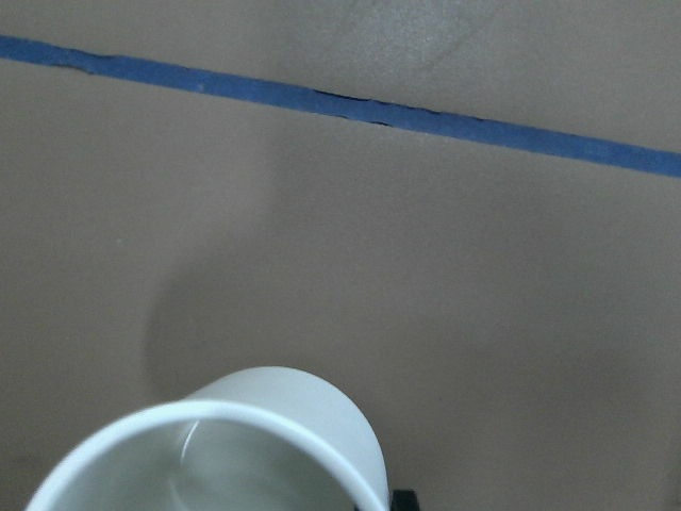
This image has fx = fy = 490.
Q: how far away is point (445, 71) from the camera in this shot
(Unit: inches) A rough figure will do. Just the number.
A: 8
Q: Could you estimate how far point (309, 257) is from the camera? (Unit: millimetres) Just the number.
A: 206
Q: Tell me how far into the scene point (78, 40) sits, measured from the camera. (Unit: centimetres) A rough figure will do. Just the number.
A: 21
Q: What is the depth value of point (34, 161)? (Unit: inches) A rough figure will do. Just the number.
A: 8
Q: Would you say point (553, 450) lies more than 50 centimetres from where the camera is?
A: no
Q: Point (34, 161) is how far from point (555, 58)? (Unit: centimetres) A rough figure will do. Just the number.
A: 22
